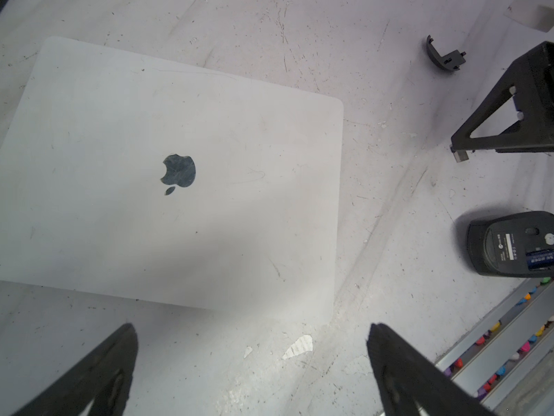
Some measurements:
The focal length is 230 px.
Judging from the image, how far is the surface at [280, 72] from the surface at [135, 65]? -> Roughly 151 mm in a straight line.
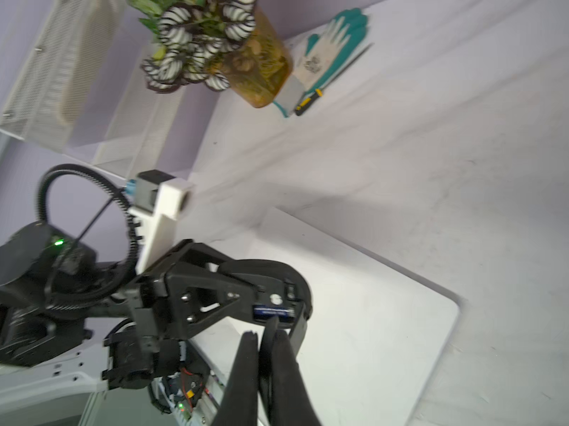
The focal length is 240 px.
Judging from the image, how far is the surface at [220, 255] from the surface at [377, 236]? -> Roughly 217 mm in a straight line.
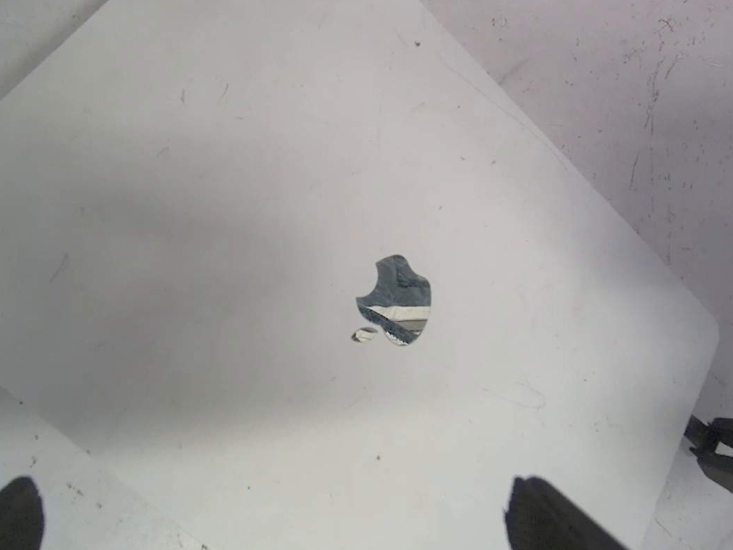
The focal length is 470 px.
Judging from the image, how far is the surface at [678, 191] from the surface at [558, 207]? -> Roughly 102 mm in a straight line.
